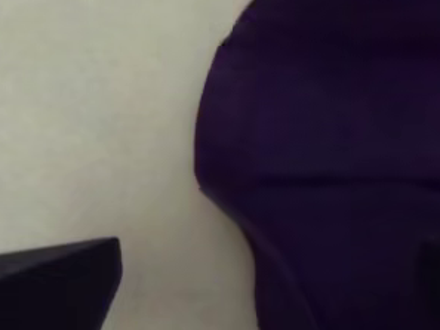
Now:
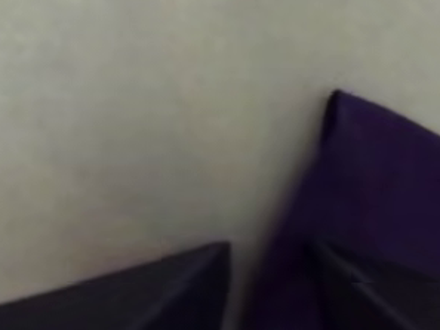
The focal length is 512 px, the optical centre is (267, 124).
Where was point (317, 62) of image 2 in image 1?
out of view
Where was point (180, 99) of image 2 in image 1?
out of view
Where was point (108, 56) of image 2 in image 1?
out of view
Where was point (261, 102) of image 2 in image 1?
out of view
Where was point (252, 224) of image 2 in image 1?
out of view
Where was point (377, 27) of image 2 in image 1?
out of view
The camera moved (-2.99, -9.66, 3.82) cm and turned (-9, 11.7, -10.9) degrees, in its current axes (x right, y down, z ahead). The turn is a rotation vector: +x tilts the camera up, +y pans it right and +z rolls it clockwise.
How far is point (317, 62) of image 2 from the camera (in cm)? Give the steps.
Match in image 1: out of view, so can't triangulate
Estimated depth ≈ 12.9 cm
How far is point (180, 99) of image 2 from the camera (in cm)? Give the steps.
Match in image 1: out of view, so can't triangulate
Estimated depth ≈ 11.5 cm
